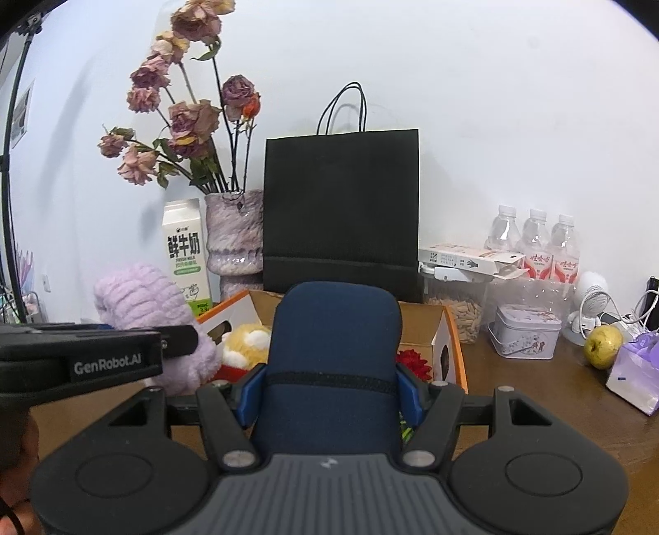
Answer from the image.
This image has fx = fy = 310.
[request] distance from camera to the point at x=309, y=264 in mm?
[reply] 477 mm
[request] distance from camera to the point at x=333, y=89 in mm?
[reply] 477 mm
[request] distance from camera to the point at x=564, y=389 in mm?
[reply] 310 mm
[request] distance from camera to the point at x=210, y=127 in mm?
[reply] 382 mm
[request] distance from camera to the point at x=461, y=304 in mm?
[reply] 437 mm
[request] distance from camera to the point at x=273, y=59 in mm?
[reply] 480 mm
